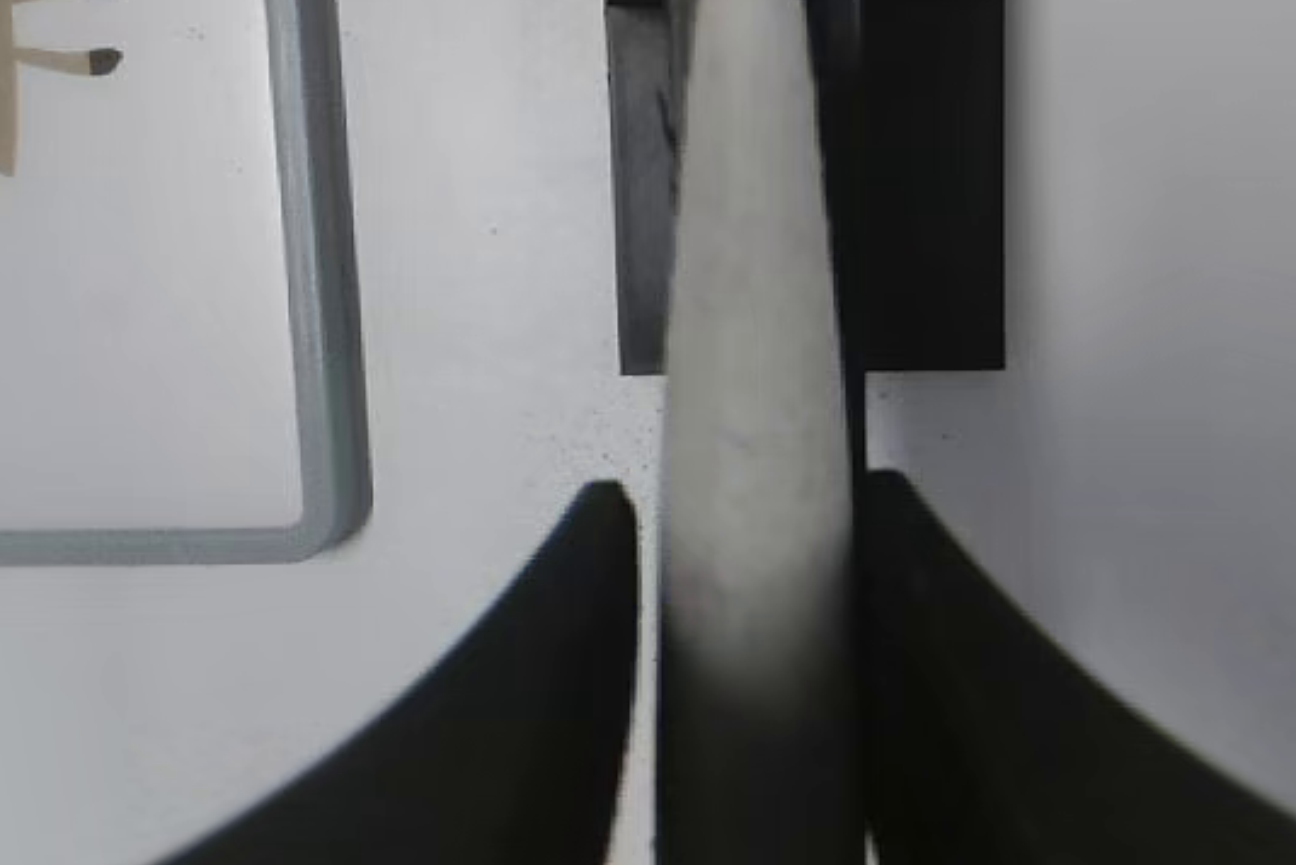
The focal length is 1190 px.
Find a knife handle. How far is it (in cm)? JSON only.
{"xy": [754, 393], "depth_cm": 9.8}
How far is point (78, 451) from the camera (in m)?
0.252
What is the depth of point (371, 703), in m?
0.260
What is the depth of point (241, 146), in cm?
24.1
